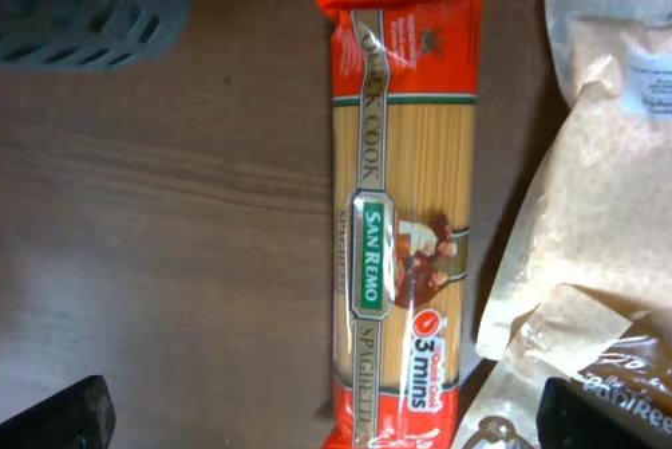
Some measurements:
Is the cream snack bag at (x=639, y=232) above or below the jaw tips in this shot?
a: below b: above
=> b
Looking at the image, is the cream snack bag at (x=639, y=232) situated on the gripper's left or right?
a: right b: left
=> a
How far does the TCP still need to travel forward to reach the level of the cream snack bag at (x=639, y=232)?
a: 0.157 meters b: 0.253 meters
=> a
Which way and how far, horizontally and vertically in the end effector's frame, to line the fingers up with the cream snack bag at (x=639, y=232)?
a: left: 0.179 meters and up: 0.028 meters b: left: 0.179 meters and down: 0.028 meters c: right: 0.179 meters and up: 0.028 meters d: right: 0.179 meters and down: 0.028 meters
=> d
